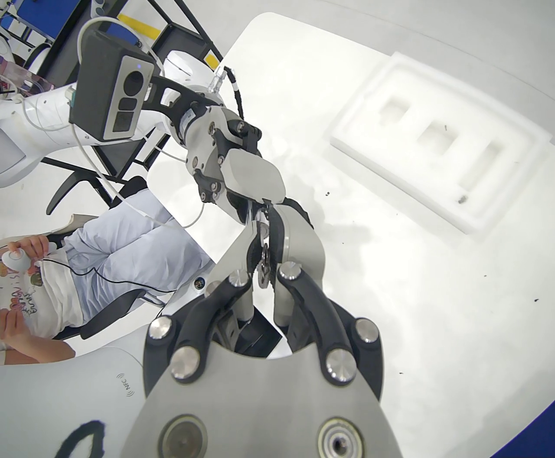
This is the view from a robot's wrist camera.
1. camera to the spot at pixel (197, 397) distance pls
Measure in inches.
2.0 inches
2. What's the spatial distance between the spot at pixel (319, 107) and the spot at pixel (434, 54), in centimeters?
94.6 centimeters
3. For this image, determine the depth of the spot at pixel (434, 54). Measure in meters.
0.890 meters
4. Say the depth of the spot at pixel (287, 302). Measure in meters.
0.084 meters
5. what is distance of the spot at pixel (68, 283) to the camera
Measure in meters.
0.606 meters
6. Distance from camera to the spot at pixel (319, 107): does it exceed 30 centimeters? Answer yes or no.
yes
